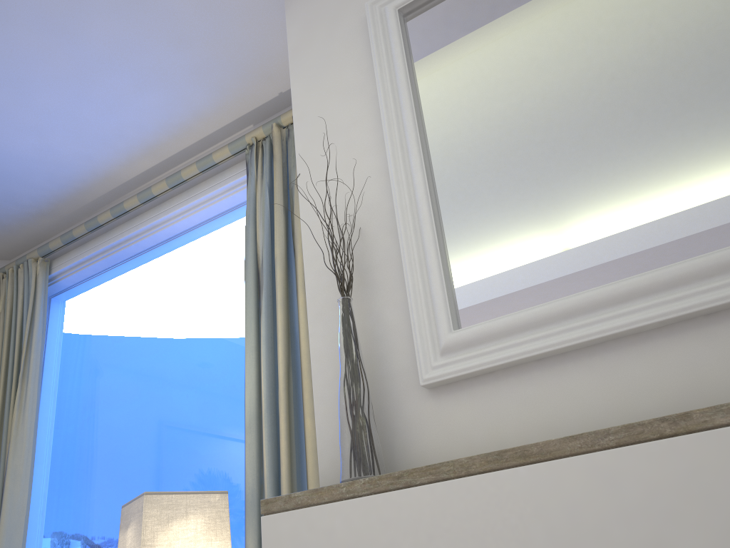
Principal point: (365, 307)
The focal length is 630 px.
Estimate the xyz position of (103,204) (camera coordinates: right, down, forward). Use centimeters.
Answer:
(-106, -42, 256)

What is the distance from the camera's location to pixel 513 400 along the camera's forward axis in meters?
1.04

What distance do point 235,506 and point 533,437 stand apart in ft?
3.77

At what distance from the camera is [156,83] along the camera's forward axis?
201 cm

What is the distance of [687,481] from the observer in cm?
79

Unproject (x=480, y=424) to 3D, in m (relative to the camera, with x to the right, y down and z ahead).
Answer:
(0.19, 0.19, 1.06)

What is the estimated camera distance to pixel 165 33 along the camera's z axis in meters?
1.84

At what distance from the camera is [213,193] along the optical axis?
223 centimetres

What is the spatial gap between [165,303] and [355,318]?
128 centimetres

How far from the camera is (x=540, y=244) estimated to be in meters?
1.09

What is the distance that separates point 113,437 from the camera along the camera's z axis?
2.25 meters

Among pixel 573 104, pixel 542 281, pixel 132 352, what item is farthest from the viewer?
pixel 132 352

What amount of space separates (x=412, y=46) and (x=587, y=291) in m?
0.72

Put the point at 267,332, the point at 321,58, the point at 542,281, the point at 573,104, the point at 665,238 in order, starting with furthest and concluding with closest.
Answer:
1. the point at 267,332
2. the point at 321,58
3. the point at 573,104
4. the point at 542,281
5. the point at 665,238

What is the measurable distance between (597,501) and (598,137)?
2.01 feet

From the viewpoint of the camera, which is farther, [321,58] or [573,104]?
[321,58]

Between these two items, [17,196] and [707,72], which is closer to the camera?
[707,72]

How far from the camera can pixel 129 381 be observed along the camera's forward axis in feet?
7.54

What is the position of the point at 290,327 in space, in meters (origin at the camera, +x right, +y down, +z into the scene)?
(-0.21, 0.06, 1.77)

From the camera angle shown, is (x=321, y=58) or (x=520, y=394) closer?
(x=520, y=394)

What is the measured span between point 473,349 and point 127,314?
5.70ft

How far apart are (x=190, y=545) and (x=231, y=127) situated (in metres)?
1.45

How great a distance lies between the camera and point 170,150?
90.9 inches
